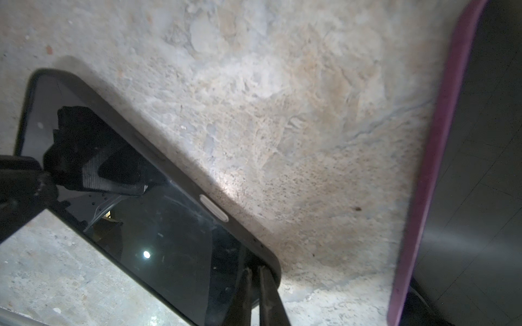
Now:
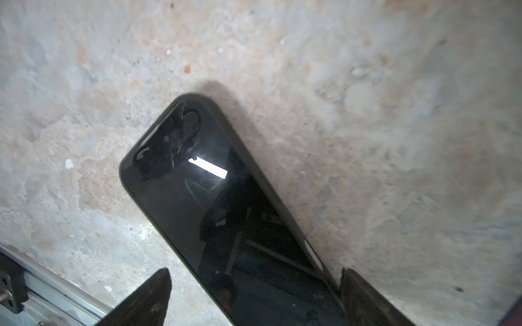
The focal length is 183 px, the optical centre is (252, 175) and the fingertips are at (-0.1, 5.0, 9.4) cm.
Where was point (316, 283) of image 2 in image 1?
[227, 237]
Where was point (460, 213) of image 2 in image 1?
[329, 128]
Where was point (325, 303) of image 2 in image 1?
[238, 254]
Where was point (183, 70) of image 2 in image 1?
[46, 52]
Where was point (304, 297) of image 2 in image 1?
[220, 256]
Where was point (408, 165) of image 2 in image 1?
[268, 91]
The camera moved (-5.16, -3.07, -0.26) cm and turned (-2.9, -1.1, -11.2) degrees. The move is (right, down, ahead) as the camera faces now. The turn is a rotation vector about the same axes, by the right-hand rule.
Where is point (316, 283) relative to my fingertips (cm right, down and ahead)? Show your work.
In image 1: (227, 237)
Lens distortion: small
Corrected for the turn = (227, 237) rotated by (2.9, 1.1, 11.2) degrees = (220, 221)
Shift in x = 220 − 316 = -96 px
Pixels from centre = 220 − 252 = -32 px
Depth = (focal length × move right − pixels from centre × move ahead) / shift = (183 × (-5.16) − (-32) × (-0.26)) / (-96) = (-944.28 − 8.32) / (-96) = -952.6 / (-96) = 9.9 cm
Right of the camera ≈ 3.5 cm
Down from the camera ≈ 5.5 cm
From the fingertips = (right, down, depth) − fingertips = (3.5, 5.5, 9.9) − (-0.1, 5.0, 9.4) = (3.6, 0.5, 0.5) cm
Would closing now pinch that exact spot? maybe
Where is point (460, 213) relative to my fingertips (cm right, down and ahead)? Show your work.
In image 1: (329, 128)
Lens distortion: small
Corrected for the turn = (329, 128) rotated by (2.9, 1.1, 11.2) degrees = (343, 134)
Shift in x = 343 − 460 = -117 px
Pixels from centre = 343 − 252 = 91 px
Depth = (focal length × move right − pixels from centre × move ahead) / shift = (183 × (-5.16) − 91 × (-0.26)) / (-117) = (-944.28 − (-23.66)) / (-117) = -920.62 / (-117) = 7.9 cm
Right of the camera = (x − centre x) × depth / focal length = (460 − 252) × 7.9 / 183 = 9.0 cm
Down from the camera = (y − centre y) × depth / focal length = (213 − 175) × 7.9 / 183 = 1.6 cm
From the fingertips = (right, down, depth) − fingertips = (9.0, 1.6, 7.9) − (-0.1, 5.0, 9.4) = (9.1, -3.4, -1.5) cm
Would closing now pinch that exact spot? no
